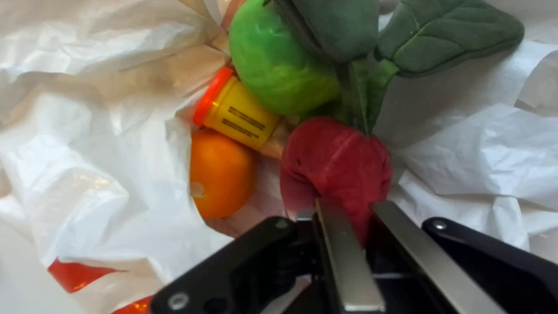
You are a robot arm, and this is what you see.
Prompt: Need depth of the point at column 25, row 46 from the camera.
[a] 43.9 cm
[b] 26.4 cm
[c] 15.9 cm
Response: c

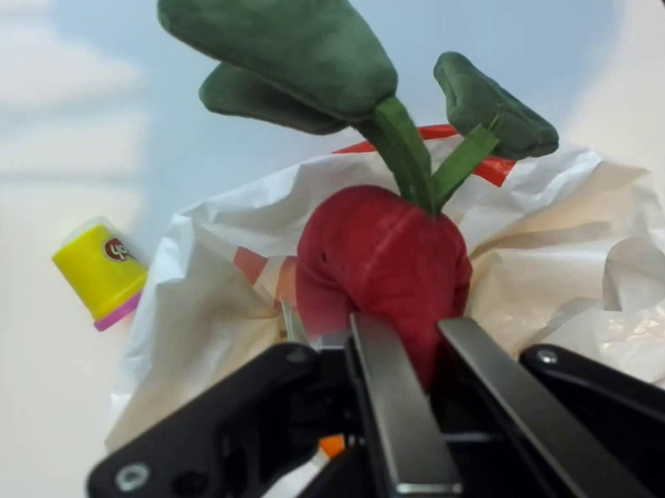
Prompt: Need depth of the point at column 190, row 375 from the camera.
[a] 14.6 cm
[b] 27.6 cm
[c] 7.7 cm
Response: b

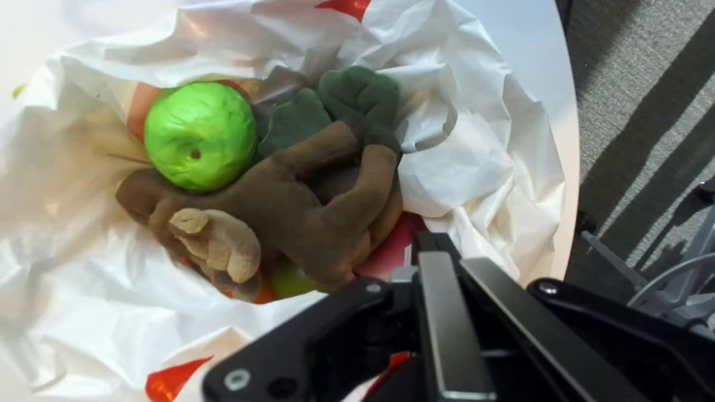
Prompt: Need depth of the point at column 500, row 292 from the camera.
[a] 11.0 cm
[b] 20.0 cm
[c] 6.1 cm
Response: a

